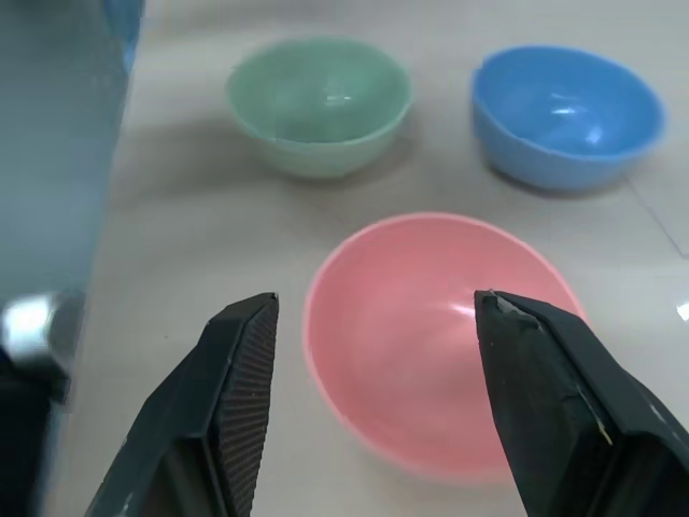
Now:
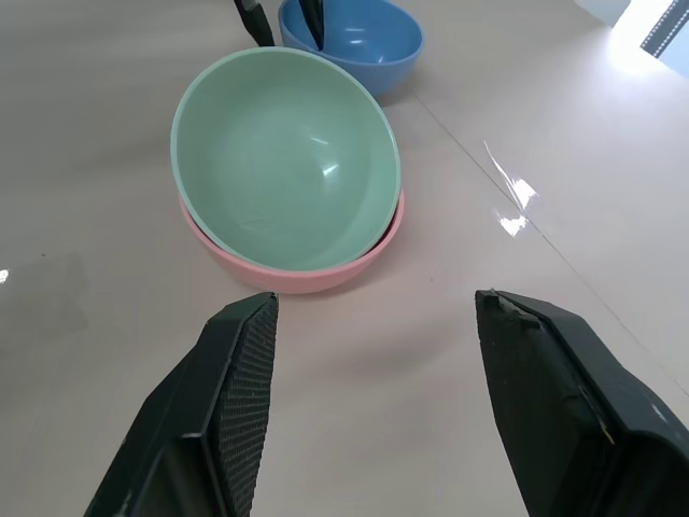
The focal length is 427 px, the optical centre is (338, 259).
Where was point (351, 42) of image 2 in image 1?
[557, 112]
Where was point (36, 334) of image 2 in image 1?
hidden
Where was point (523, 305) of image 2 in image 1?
on the gripper
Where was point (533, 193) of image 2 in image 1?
out of view
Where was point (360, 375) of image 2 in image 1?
out of view
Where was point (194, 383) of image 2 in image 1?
on the gripper
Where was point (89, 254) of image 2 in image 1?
hidden
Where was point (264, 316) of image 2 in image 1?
on the gripper
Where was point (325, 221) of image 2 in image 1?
hidden
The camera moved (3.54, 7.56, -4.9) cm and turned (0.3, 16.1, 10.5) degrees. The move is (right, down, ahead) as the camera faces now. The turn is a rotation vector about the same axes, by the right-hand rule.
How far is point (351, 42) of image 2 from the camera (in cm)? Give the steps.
Same point in image 1: (557, 112)
Lens distortion: small
Corrected for the turn = (557, 112) rotated by (-0.3, -16.1, -10.5) degrees = (395, 103)
Parallax in y = 103 − 42 = 61 px
Pixels from centre = 103 − 259 = -156 px
Depth = (focal length × move down − pixels from centre × move ahead) / parallax = (427 × 7.56 − (-156) × (-4.9)) / 61 = (3228.12 − 764.4) / 61 = 2463.72 / 61 = 40.4 cm
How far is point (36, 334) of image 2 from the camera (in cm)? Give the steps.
Same point in image 1: hidden, so can't triangulate
Depth by eye ≈ 23.3 cm
